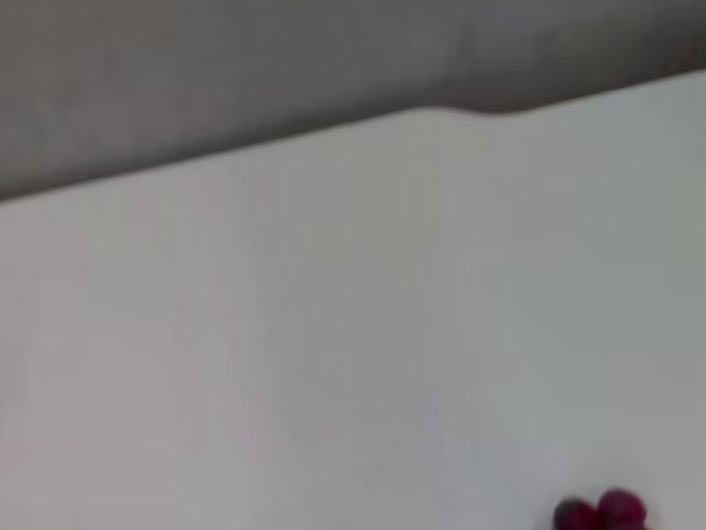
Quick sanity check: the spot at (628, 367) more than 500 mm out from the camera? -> No.
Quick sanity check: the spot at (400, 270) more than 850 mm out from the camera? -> No.
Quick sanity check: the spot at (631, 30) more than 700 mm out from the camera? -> No.
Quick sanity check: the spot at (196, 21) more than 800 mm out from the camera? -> No.
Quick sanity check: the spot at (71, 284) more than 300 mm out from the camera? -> Yes.
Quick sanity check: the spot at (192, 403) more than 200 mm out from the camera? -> Yes.
